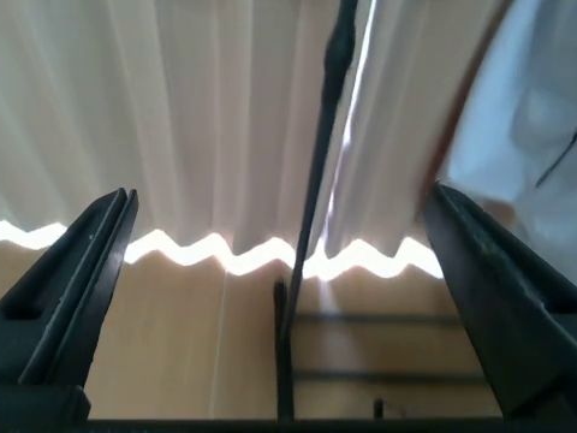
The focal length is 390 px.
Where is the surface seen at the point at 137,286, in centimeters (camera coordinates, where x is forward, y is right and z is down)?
(109.4, -44.1, 20.5)

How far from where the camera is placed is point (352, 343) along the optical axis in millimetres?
1047

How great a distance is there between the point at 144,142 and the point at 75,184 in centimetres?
26.7

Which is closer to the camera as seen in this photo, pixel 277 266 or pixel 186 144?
pixel 186 144

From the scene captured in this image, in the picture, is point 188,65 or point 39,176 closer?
point 188,65

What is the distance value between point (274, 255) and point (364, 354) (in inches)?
14.93

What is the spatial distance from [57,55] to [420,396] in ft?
3.65

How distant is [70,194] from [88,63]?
43.3 centimetres

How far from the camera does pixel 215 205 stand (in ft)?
3.63

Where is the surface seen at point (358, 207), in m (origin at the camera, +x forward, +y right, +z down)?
(1.050, 0.183, -0.025)

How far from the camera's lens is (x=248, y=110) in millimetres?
826

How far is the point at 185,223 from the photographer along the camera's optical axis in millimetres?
1109

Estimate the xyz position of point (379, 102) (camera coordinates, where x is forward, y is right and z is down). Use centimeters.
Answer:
(81.9, 18.5, -23.5)

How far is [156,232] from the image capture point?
116.3cm

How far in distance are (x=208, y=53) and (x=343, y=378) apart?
2.694ft

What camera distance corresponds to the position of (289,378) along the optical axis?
961mm

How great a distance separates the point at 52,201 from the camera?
1.05m

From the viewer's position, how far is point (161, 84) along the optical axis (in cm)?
78.4

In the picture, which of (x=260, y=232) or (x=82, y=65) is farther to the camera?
(x=260, y=232)

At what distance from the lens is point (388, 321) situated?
109.3 cm

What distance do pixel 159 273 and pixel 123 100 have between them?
1.745 ft
